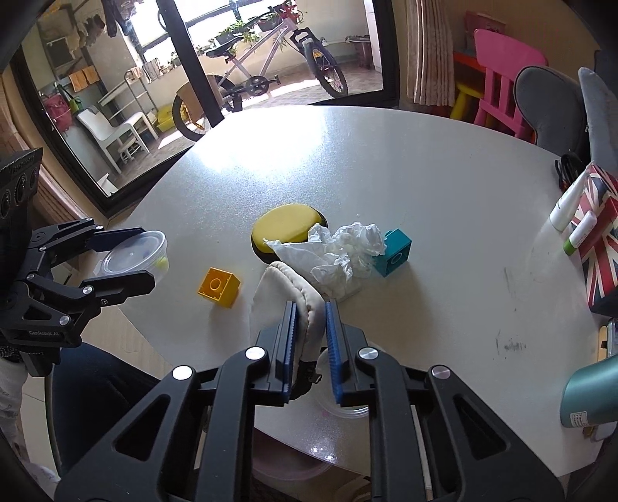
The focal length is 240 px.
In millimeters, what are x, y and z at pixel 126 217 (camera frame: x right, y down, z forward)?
(-1280, -230, 1290)

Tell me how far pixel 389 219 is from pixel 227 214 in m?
0.211

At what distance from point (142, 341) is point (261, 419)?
896 millimetres

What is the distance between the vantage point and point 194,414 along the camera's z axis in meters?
0.055

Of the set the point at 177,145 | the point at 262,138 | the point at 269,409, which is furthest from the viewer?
the point at 177,145

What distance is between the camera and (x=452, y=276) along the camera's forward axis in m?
0.197

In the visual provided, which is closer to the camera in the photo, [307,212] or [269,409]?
[269,409]

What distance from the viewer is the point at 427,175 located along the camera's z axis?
27.5 cm

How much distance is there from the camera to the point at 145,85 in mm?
1800

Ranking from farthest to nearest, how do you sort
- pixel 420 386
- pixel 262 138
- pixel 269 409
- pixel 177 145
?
pixel 177 145 > pixel 262 138 > pixel 269 409 > pixel 420 386

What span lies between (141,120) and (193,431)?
9.784 feet

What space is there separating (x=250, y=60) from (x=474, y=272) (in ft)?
5.433

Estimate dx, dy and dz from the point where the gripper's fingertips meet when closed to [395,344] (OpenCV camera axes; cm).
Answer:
(7.1, 4.1, 4.9)

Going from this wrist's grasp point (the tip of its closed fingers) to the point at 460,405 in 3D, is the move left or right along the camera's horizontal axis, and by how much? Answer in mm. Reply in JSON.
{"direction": "right", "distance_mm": 45}

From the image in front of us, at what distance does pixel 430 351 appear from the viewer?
166 millimetres

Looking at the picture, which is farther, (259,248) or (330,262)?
(259,248)

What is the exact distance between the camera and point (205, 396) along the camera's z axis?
62mm

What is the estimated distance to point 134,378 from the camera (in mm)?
276

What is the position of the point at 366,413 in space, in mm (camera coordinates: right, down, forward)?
(45, 128, 151)

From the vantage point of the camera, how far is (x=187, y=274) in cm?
26.9

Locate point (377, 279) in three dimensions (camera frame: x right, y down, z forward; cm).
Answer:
(6.4, 2.7, 21.4)

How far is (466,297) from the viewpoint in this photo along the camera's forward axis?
18.2 cm

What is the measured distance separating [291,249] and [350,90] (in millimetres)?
1867

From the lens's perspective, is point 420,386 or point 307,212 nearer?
point 420,386

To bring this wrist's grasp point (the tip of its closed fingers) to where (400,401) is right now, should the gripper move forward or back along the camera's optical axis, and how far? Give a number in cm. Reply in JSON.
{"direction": "back", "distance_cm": 7.6}

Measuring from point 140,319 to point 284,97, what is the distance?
2.029 metres

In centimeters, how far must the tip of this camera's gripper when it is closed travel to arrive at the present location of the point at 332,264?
6.1
